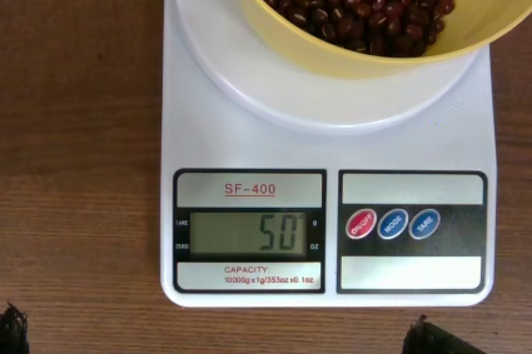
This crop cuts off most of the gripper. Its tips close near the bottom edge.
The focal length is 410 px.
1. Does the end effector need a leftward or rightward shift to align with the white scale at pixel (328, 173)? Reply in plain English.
For alignment with the white scale at pixel (328, 173), the direction of travel is right.
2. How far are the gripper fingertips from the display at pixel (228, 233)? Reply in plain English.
Distance from the claw tips to the display at pixel (228, 233) is estimated at 0.090 m.
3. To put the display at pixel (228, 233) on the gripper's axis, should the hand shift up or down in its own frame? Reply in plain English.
To aim directly at the display at pixel (228, 233), the end effector must shift, in its own frame, down.
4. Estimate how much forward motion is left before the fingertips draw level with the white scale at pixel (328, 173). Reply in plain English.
Along where the gripper points, the separation between its tips and the white scale at pixel (328, 173) is 0.099 m.
